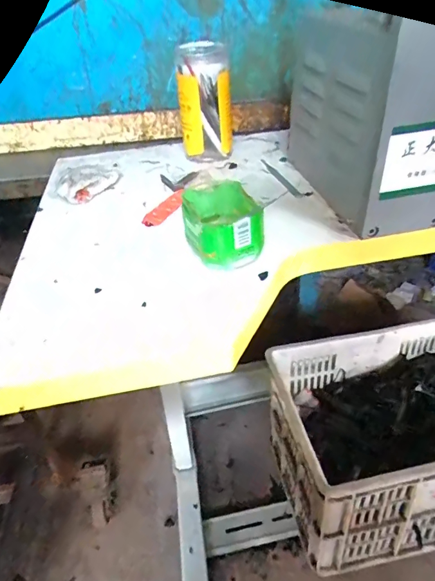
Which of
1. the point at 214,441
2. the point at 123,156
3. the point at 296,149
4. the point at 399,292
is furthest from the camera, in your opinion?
the point at 399,292

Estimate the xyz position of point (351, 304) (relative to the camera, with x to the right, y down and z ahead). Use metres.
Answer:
(0.525, 0.056, 1.552)

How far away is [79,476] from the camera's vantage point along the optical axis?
93.4 cm

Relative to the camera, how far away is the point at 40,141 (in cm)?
91.6

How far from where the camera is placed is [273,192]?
581 mm

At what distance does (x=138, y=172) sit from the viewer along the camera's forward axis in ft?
2.19

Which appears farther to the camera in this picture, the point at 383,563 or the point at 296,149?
the point at 383,563

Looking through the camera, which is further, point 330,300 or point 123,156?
point 330,300

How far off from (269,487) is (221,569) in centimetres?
21.3

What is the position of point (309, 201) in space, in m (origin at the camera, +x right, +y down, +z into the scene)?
(0.125, -0.122, 0.541)

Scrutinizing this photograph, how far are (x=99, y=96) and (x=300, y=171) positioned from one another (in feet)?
1.75

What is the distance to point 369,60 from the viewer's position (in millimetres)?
383

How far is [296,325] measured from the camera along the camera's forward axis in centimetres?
166.0

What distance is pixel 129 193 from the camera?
62.3cm

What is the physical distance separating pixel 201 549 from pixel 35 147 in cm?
96.3

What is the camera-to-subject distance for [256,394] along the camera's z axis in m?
1.01

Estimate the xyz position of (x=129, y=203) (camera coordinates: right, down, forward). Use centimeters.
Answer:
(-13.1, -13.0, 59.4)

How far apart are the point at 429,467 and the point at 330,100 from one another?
59.8cm

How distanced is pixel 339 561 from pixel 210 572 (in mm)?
271

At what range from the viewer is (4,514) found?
0.89m

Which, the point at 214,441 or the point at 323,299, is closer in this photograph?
the point at 214,441

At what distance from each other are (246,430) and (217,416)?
3.40 inches

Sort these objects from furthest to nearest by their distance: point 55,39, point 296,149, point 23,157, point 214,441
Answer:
1. point 214,441
2. point 23,157
3. point 55,39
4. point 296,149
